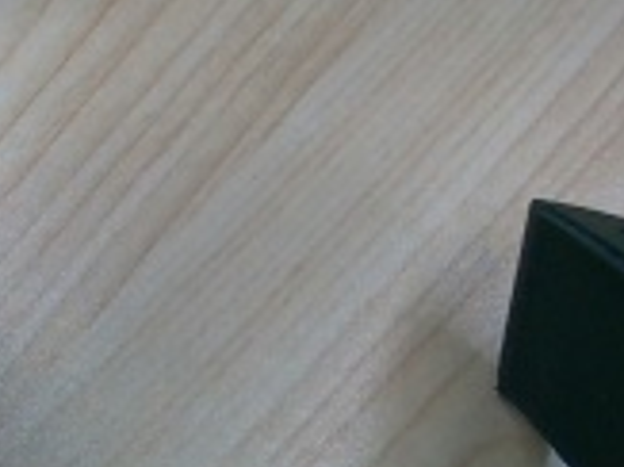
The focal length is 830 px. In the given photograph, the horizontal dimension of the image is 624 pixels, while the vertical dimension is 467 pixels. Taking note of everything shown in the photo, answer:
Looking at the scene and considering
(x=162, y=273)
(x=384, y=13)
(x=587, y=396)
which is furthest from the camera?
(x=384, y=13)

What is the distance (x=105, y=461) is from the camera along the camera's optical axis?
95mm

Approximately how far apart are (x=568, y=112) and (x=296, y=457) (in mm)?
66

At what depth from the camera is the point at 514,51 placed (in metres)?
0.136

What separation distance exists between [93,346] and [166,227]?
1.9 centimetres

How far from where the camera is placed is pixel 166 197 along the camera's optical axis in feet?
0.370

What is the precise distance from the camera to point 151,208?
0.365 ft

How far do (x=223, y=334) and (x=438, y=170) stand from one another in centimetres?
4.0

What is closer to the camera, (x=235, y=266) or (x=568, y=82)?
(x=235, y=266)

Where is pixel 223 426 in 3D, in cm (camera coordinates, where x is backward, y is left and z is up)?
(-10.0, 1.1, -2.3)

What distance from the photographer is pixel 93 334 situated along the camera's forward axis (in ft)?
0.334

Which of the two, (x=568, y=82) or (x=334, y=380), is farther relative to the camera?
(x=568, y=82)

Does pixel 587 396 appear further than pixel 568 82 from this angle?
No

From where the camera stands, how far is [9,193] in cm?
10.8

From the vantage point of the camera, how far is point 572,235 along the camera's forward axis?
0.287 feet

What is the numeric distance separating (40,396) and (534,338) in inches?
2.20

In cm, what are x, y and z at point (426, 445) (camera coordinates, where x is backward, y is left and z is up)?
(-10.5, -1.3, -2.5)

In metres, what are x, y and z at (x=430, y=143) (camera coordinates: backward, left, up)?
(-0.125, -0.016, 0.013)

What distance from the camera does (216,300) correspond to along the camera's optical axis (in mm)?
107

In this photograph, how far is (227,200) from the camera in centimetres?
11.4

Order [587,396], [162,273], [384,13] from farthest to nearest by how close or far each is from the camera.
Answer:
[384,13] → [162,273] → [587,396]

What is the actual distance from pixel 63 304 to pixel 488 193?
0.198ft

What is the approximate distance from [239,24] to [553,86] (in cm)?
4.7
